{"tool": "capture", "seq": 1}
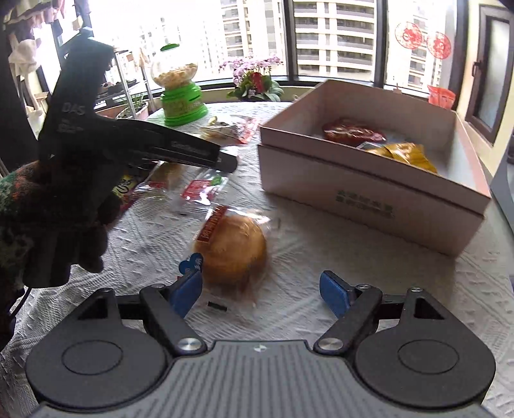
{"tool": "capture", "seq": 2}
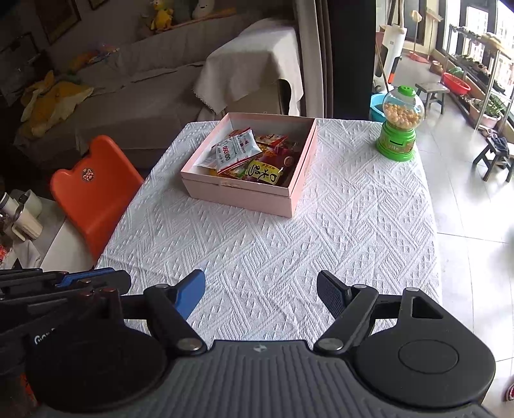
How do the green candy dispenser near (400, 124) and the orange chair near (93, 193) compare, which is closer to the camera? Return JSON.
{"answer": "green candy dispenser"}
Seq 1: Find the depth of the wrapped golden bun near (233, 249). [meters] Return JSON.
{"answer_m": 0.14}
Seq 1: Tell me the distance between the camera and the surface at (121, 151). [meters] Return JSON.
{"answer_m": 0.12}
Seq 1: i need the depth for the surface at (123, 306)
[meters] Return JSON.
{"answer_m": 0.08}
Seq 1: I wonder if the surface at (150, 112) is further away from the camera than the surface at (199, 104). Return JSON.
{"answer": true}
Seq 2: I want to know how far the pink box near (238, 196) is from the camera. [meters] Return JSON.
{"answer_m": 0.39}
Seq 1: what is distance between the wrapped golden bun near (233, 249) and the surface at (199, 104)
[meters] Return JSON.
{"answer_m": 0.34}
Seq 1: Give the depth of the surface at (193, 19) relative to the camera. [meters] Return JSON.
{"answer_m": 1.44}
